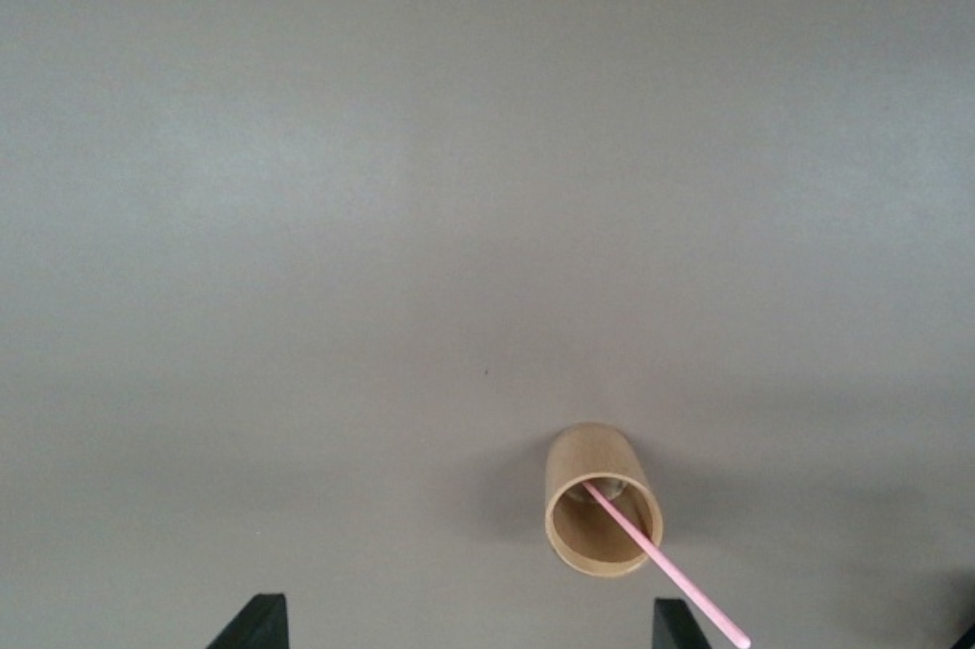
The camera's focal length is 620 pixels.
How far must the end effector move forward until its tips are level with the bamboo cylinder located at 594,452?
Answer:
297 mm in the pointing direction.
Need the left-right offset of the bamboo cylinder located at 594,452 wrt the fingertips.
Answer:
Should be 71 mm right.
